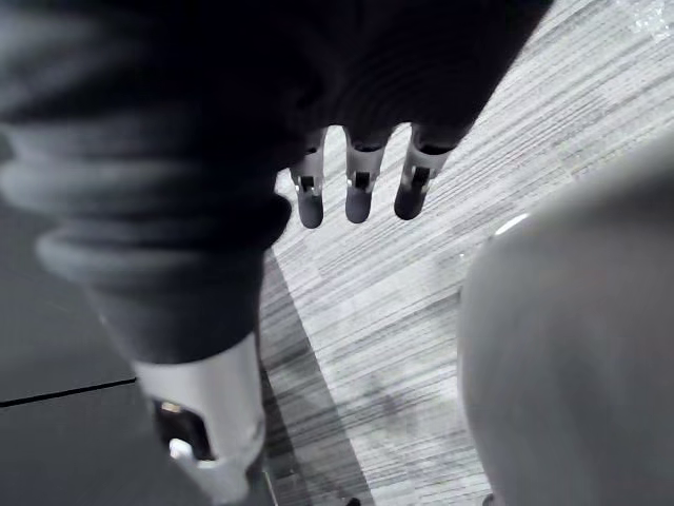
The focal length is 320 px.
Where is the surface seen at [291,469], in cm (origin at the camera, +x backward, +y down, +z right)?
(-67.9, 43.4, -8.2)

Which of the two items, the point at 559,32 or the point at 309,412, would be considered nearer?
the point at 559,32

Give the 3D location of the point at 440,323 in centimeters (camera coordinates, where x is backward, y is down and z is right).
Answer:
(-54.9, 9.8, 19.2)

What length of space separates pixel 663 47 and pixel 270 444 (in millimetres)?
949

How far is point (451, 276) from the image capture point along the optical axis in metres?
0.543

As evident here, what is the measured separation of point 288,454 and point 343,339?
0.288 meters

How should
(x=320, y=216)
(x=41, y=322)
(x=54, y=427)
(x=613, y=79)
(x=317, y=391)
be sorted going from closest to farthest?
1. (x=320, y=216)
2. (x=54, y=427)
3. (x=41, y=322)
4. (x=613, y=79)
5. (x=317, y=391)

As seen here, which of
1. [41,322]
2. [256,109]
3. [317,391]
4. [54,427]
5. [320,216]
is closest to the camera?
[256,109]

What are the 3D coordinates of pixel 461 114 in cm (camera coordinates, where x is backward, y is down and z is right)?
(-8.2, -3.9, 3.4)

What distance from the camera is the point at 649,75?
41.2 cm

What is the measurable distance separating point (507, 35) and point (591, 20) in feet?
1.972

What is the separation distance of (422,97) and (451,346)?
532 millimetres

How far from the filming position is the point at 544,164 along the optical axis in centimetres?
47.5

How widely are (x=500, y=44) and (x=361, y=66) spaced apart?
1.11 inches

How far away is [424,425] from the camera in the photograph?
55.8 centimetres

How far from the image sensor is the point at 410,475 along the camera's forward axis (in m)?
0.566

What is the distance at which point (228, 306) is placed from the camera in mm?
63

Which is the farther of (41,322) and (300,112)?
(41,322)

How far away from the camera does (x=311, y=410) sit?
66.5 centimetres

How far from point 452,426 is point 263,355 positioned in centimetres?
41.1

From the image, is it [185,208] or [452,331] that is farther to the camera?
[452,331]

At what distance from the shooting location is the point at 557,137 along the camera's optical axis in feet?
1.534

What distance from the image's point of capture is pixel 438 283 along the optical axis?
55.3cm
